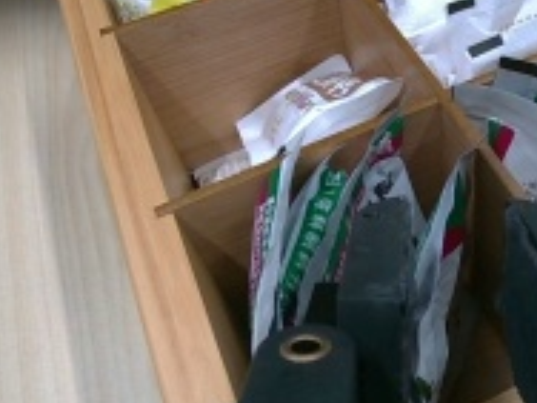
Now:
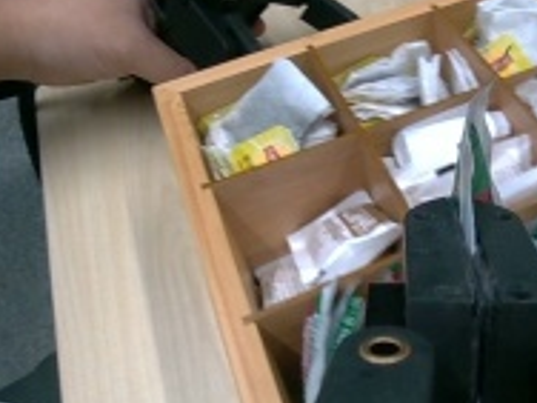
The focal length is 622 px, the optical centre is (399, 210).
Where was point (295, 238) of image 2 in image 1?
[247, 123]
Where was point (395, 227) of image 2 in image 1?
[389, 85]
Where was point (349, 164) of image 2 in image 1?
[321, 10]
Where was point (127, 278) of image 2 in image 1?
[21, 189]
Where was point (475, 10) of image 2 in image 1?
out of view
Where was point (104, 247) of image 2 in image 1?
out of view
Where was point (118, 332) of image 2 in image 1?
[6, 260]
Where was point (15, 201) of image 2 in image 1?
out of view
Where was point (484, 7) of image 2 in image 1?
out of view
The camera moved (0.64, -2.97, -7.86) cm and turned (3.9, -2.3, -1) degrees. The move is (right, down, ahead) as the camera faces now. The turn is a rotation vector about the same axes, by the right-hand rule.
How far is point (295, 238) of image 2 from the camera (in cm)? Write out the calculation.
Match in image 1: (247, 123)
Lens distortion: small
Corrected for the turn = (247, 123) rotated by (-3.9, 2.3, 1) degrees = (275, 164)
Disparity in y = 164 - 238 = -74 px
Pixels from centre = 164 - 210 = -46 px
Depth = (focal length * move down - pixels from centre * move ahead) / disparity = (622 * (-2.97) - (-46) * (-7.86)) / (-74) = (-1847.34 - 361.56) / (-74) = -2208.9 / (-74) = 29.9 cm
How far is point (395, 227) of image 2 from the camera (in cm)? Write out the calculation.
Match in image 1: (389, 85)
Lens distortion: small
Corrected for the turn = (389, 85) rotated by (-3.9, 2.3, 1) degrees = (416, 129)
Disparity in y = 129 - 227 = -98 px
Pixels from centre = 129 - 210 = -81 px
Depth = (focal length * move down - pixels from centre * move ahead) / disparity = (622 * (-2.97) - (-81) * (-7.86)) / (-98) = (-1847.34 - 636.66) / (-98) = -2484 / (-98) = 25.3 cm
